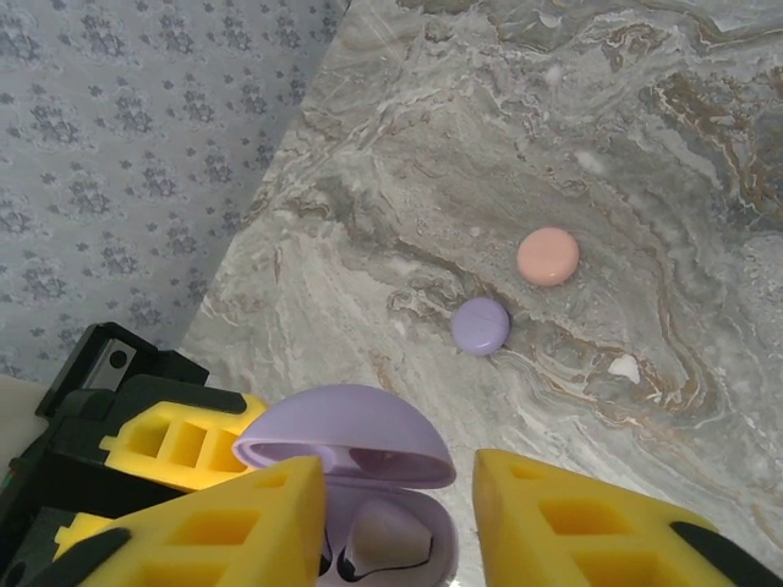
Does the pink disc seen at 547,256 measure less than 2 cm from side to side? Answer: no
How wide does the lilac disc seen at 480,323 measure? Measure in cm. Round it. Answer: about 5 cm
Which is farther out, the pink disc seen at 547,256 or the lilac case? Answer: the pink disc
